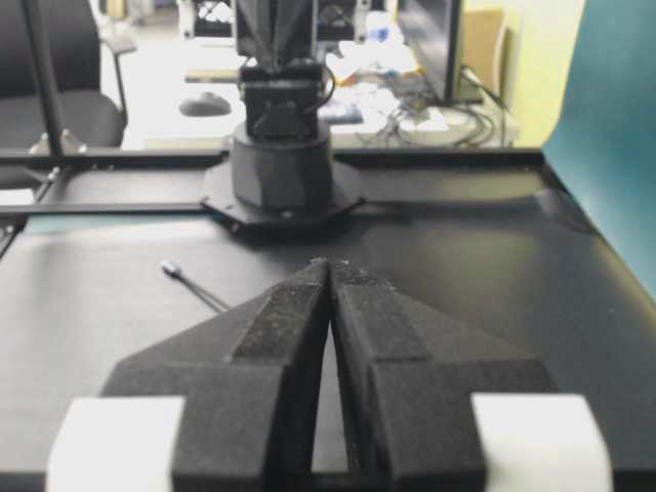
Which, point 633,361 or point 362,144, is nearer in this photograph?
point 633,361

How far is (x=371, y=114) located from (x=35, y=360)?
2.405 feet

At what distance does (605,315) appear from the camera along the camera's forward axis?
22.66 inches

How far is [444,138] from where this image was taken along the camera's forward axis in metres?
1.043

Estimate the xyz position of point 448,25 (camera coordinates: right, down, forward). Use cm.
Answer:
(19.1, -35.3, 102.0)

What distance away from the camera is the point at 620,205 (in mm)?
645

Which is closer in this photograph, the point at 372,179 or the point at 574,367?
the point at 574,367

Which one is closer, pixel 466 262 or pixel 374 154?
pixel 466 262

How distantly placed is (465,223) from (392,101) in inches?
19.65

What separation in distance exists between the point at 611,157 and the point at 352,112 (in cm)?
50.7

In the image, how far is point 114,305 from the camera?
0.564 m

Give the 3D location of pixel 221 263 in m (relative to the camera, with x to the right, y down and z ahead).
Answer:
(-0.096, 0.008, 0.625)

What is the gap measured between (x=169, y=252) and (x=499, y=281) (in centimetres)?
31.3

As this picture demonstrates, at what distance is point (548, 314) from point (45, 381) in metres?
0.408

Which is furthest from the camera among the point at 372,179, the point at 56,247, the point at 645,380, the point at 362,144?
the point at 362,144

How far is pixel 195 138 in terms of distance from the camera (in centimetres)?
103.9

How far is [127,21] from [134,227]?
2736mm

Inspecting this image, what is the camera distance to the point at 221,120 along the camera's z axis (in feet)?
3.631

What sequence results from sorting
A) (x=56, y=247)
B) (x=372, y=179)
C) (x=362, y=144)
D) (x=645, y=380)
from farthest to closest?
(x=362, y=144) > (x=372, y=179) > (x=56, y=247) > (x=645, y=380)

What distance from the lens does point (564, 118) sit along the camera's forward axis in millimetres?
767

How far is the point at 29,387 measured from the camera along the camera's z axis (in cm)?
47.7

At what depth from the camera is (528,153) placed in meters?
0.843

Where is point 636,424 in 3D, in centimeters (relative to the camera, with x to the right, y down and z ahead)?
(21.8, 11.8, 46.5)
